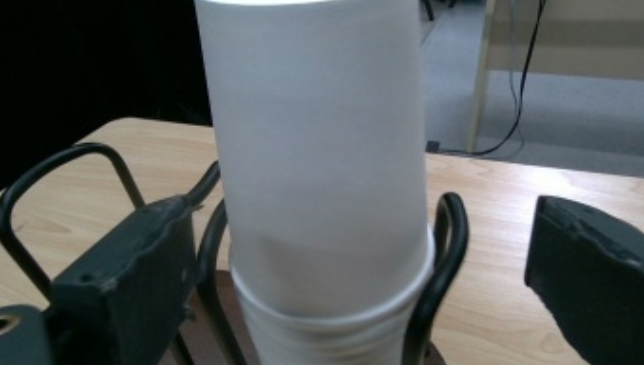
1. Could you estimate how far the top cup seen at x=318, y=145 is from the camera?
around 10.0cm
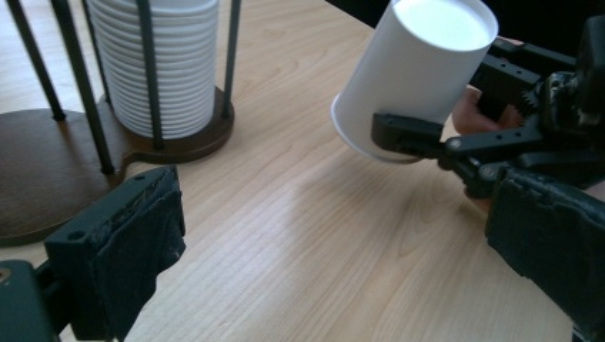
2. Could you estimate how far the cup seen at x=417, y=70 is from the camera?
around 16.8cm
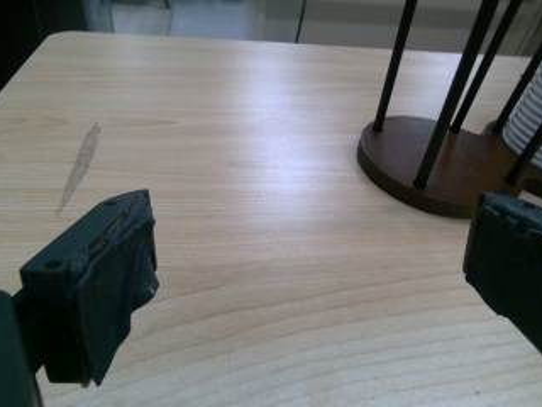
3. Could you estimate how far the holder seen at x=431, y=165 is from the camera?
around 20.9cm
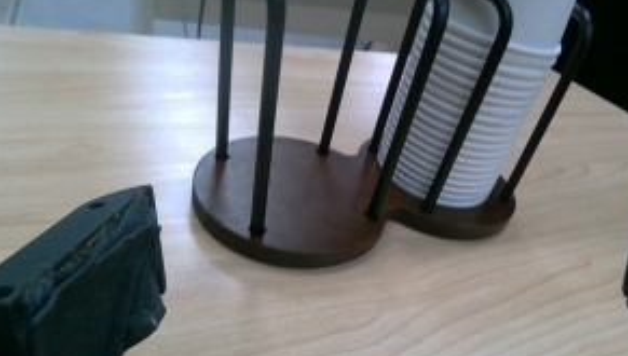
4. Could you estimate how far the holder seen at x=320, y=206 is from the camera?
around 24.9cm
